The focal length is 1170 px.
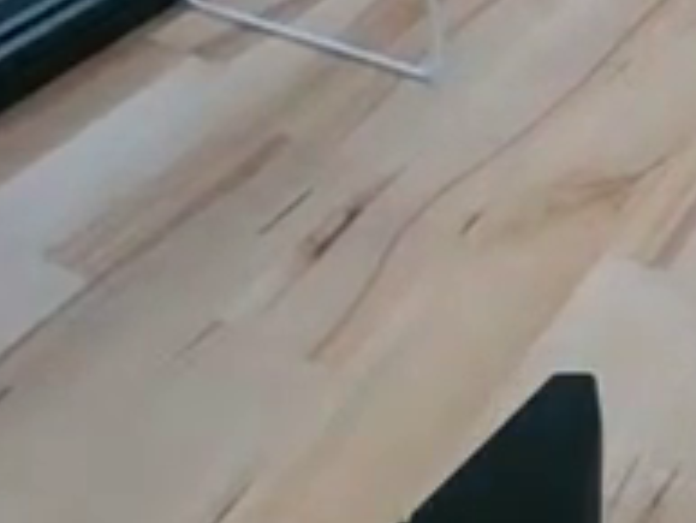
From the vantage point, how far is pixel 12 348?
364 mm

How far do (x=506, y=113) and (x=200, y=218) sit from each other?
0.389 feet

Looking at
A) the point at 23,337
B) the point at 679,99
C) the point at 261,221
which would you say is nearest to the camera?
the point at 23,337

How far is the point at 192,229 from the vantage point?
1.304ft

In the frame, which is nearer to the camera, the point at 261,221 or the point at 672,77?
the point at 261,221

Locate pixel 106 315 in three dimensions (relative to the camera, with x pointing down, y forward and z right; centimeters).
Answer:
(1.6, 37.1, -7.1)

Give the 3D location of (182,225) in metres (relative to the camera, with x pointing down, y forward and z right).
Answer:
(-0.012, 0.400, -0.052)

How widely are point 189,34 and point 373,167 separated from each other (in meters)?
0.12

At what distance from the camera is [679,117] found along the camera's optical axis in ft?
1.38

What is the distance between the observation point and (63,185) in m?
0.42

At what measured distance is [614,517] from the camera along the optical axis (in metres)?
0.29

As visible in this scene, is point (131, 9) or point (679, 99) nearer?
point (679, 99)

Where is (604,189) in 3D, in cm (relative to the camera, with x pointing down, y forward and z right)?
(-2.5, 39.4, 8.8)

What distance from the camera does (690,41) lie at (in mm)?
461

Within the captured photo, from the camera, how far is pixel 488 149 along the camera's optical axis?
0.42 meters

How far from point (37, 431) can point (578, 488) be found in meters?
0.28

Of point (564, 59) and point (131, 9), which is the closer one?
point (564, 59)

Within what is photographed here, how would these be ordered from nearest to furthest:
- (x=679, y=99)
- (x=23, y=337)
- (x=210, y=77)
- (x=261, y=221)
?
(x=23, y=337)
(x=261, y=221)
(x=679, y=99)
(x=210, y=77)

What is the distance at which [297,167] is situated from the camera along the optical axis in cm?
41.9

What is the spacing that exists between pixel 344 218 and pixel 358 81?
0.272 feet

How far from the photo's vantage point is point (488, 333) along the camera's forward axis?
347mm

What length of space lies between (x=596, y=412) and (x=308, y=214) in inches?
11.94

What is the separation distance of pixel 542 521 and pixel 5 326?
1.041 ft
